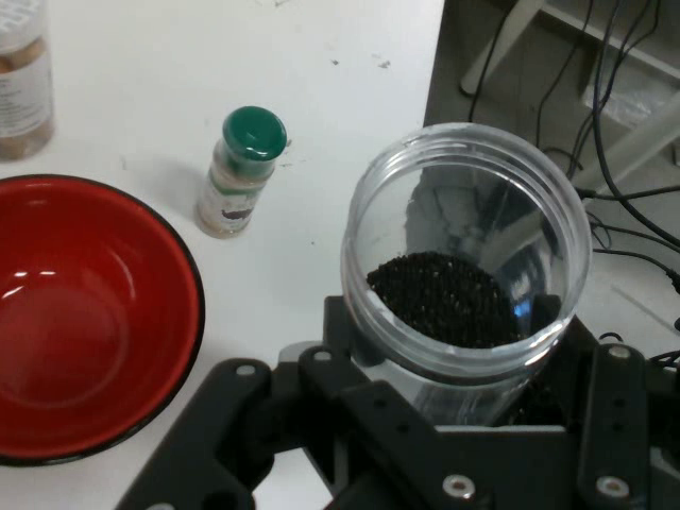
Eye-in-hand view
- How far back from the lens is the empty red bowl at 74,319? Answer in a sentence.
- The distance between the lens and the empty red bowl at 74,319 is 38.0 centimetres.
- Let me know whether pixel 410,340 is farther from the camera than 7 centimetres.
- yes
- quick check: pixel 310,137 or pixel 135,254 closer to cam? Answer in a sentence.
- For pixel 310,137 versus pixel 135,254, closer to the camera is pixel 135,254.
